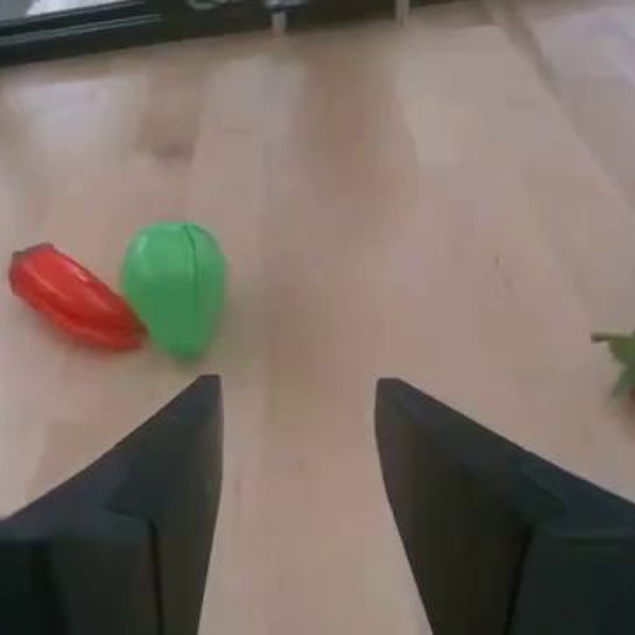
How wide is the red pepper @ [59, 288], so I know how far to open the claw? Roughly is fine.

3 cm

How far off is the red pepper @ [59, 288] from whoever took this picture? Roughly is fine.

28 cm

